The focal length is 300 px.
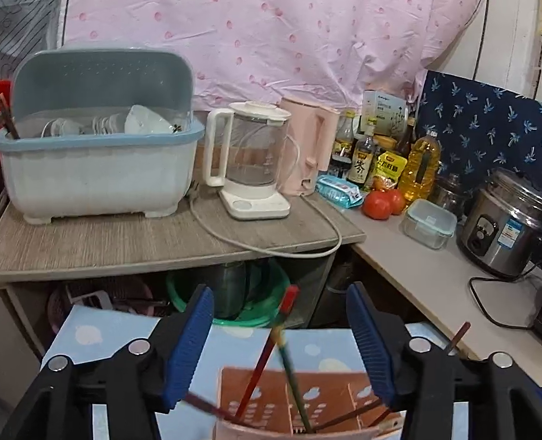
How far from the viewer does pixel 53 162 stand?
0.377 m

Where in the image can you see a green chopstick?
(292, 375)

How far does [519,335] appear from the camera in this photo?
0.437 m

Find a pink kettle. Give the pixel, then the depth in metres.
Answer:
(312, 149), 0.705 metres

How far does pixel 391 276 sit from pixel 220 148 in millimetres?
451

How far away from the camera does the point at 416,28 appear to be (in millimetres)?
808

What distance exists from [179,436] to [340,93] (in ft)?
3.274

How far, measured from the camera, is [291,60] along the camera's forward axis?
2.491 feet

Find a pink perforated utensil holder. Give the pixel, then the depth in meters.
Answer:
[302, 437], 0.181 meters

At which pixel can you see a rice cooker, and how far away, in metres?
[504,221], 0.577 metres

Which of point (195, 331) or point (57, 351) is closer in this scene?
point (195, 331)

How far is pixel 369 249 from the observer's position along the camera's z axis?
2.157 ft

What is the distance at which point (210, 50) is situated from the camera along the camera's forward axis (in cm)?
64.3

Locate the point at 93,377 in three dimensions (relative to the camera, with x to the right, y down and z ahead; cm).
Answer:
(-5.1, 4.5, 6.4)

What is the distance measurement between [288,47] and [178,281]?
2.314ft

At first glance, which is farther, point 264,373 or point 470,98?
point 470,98

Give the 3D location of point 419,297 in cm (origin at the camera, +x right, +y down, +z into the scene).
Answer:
(29.8, 15.7, 52.8)

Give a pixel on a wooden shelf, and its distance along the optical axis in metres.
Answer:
(134, 245), 0.468 metres

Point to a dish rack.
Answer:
(100, 159)

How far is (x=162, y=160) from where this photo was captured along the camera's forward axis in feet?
1.550

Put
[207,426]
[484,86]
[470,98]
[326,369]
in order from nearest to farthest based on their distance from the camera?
[207,426], [326,369], [484,86], [470,98]

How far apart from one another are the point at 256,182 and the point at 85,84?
460 millimetres

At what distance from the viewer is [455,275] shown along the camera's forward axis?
2.029 ft
